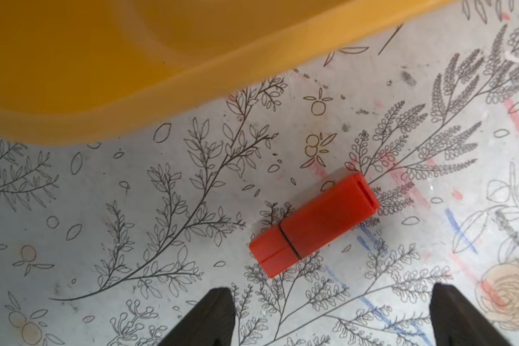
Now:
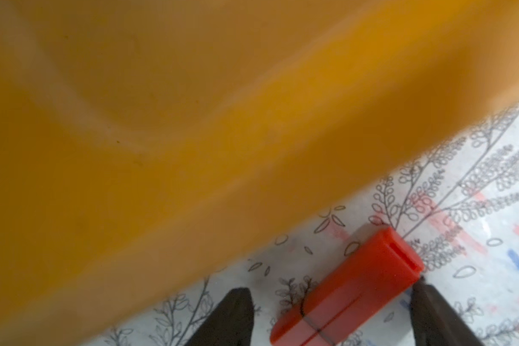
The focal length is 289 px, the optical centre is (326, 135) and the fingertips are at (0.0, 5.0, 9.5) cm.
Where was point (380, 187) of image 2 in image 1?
[357, 140]
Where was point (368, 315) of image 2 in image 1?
[329, 239]
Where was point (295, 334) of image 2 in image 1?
[270, 244]
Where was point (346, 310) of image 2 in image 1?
[314, 231]
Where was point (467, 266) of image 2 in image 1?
[413, 216]
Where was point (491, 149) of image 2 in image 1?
[444, 126]
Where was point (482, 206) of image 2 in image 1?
[431, 170]
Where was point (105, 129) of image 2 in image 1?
[155, 51]
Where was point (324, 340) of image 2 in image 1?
[291, 253]
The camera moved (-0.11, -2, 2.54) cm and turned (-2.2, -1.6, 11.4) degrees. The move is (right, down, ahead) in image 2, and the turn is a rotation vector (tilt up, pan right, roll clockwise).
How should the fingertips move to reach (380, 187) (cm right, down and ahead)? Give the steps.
In image 1: (357, 140)
Lens distortion: small
With the camera's turn undone = (357, 140) rotated by (2.2, 1.6, -11.4) degrees = (364, 122)
Parallax in y = 122 - 187 = -65 px
Pixels from centre = 122 - 135 = -13 px
Depth = (focal length * move down - pixels from centre * move ahead) / parallax = (289 * (-2) - (-13) * 2.54) / (-65) = (-578 - (-33.02)) / (-65) = -544.98 / (-65) = 8.4 cm
Right of the camera = (x - centre x) * depth / focal length = (380 - 326) * 8.4 / 289 = 1.6 cm
Down from the camera = (y - centre y) * depth / focal length = (187 - 135) * 8.4 / 289 = 1.5 cm
Offset = (right, down, depth) - fingertips = (1.6, 1.5, 8.4) - (0.0, 5.0, 9.5) = (1.6, -3.5, -1.1) cm
Would the fingertips close on that exact spot? no
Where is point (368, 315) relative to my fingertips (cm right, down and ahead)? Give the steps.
In image 1: (329, 239)
Lens distortion: small
With the camera's turn undone = (329, 239) rotated by (2.2, 1.6, -11.4) degrees = (356, 223)
Parallax in y = 223 - 315 = -92 px
Pixels from centre = 223 - 135 = 88 px
Depth = (focal length * move down - pixels from centre * move ahead) / parallax = (289 * (-2) - 88 * 2.54) / (-92) = (-578 - 223.52) / (-92) = -801.52 / (-92) = 8.7 cm
Right of the camera ~ 1.2 cm
Down from the camera ~ 5.1 cm
Offset = (right, down, depth) - fingertips = (1.2, 5.1, 8.7) - (0.0, 5.0, 9.5) = (1.2, 0.1, -0.8) cm
Would the fingertips close on that exact spot? yes
